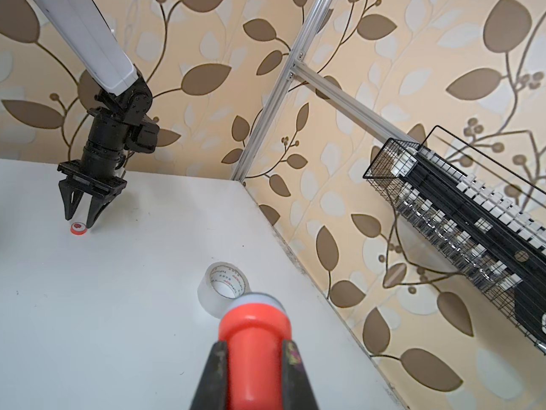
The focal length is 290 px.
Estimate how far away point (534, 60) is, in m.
0.49
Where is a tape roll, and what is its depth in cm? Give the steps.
Location: (217, 295)
Endpoints: (201, 304), (239, 270)
Size in pixels = √((239 − 201)² + (304 − 270)²) = 51 px
Actual size ≈ 10.4 cm
Distance = focal length × actual size ÷ size in pixels = 290 × 10.4 ÷ 51 = 59.1 cm
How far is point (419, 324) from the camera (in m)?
0.63
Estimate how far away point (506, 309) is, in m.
0.40
